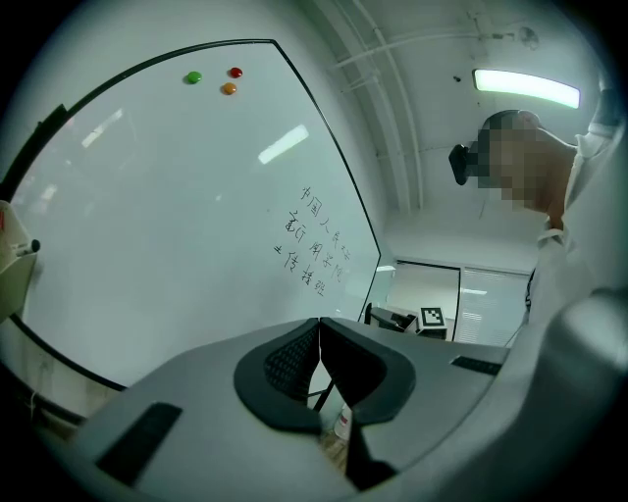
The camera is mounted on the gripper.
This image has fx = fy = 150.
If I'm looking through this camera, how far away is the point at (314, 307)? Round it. Maybe 47 cm.
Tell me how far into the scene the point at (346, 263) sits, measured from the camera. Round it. Close to 62 cm.
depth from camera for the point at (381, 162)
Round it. 203 cm from the camera.
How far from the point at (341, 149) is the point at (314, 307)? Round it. About 139 cm apart.
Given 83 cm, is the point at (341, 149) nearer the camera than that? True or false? False.
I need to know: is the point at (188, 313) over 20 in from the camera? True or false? False.
